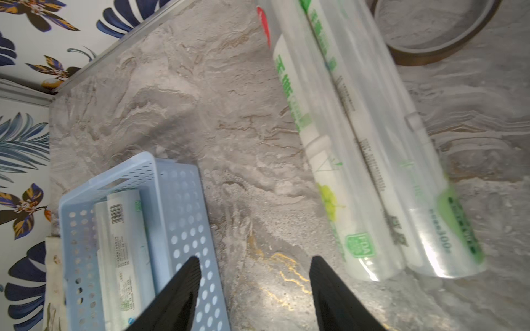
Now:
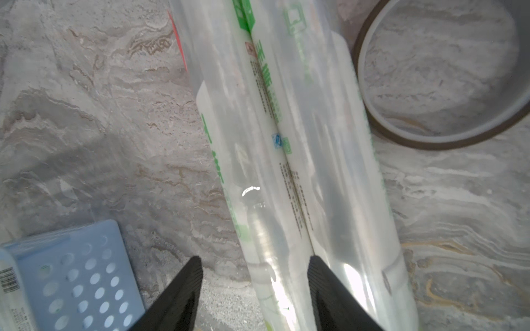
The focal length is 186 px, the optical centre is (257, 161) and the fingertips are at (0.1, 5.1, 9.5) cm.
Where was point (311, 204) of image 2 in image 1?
[352, 92]
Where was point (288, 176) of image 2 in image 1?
[333, 83]
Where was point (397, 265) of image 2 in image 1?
[415, 115]
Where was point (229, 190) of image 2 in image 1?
[295, 97]
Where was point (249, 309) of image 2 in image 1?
[303, 221]
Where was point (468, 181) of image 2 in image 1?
[466, 78]
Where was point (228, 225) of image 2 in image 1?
[286, 151]
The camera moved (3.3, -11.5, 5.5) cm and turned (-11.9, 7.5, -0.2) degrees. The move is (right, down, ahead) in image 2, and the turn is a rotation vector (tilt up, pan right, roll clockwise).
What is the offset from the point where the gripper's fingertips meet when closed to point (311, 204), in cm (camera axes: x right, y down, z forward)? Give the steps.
Same point in image 1: (352, 92)
Lens distortion: small
Without the rotation = (352, 92) rotated by (11.9, -7.5, 0.2) degrees = (331, 50)
Parallax in y = 50 - 204 = -154 px
Pixels from centre = 50 - 161 = -111 px
Depth = (focal length × move down - pixels from centre × move ahead) / parallax = (186 × (-11.5) - (-111) × 5.5) / (-154) = (-2139 - (-610.5)) / (-154) = -1528.5 / (-154) = 9.9 cm
Right of the camera ≈ 2.9 cm
Down from the camera ≈ 2.1 cm
Offset = (right, down, depth) - fingertips = (2.9, 2.1, 9.9) - (0.1, 5.1, 9.5) = (2.8, -3.0, 0.4) cm
Is that point where the fingertips would close? no
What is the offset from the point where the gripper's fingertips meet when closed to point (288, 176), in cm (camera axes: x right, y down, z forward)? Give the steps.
Same point in image 1: (333, 83)
Lens distortion: small
Without the rotation = (333, 83) rotated by (11.9, -7.5, 0.2) degrees = (313, 38)
Parallax in y = 38 - 176 = -138 px
Pixels from centre = 38 - 161 = -123 px
Depth = (focal length × move down - pixels from centre × move ahead) / parallax = (186 × (-11.5) - (-123) × 5.5) / (-138) = (-2139 - (-676.5)) / (-138) = -1462.5 / (-138) = 10.6 cm
Right of the camera = (x - centre x) × depth / focal length = (288 - 257) × 10.6 / 186 = 1.8 cm
Down from the camera = (y - centre y) × depth / focal length = (176 - 161) × 10.6 / 186 = 0.9 cm
Offset = (right, down, depth) - fingertips = (1.8, 0.9, 10.6) - (0.1, 5.1, 9.5) = (1.7, -4.2, 1.1) cm
Is that point where the fingertips would close? no
